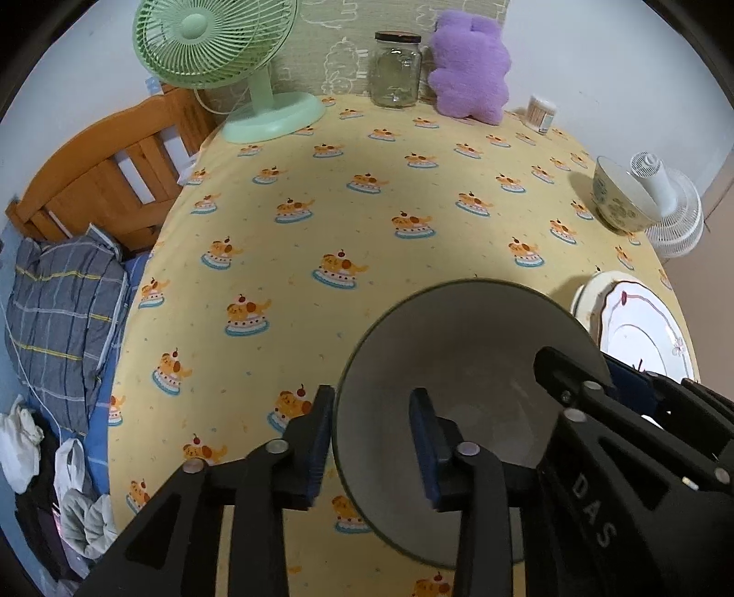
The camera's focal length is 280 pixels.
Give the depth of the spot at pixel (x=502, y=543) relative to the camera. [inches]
1.6 inches
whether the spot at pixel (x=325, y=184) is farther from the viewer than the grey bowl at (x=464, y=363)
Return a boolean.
true
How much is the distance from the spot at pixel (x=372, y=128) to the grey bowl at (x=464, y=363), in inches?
14.1 inches
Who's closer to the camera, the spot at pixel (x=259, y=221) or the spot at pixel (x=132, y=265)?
the spot at pixel (x=259, y=221)
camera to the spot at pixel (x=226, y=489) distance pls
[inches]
2.4 inches
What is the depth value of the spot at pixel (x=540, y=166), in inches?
12.7 inches
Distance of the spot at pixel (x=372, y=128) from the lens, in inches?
13.2 inches
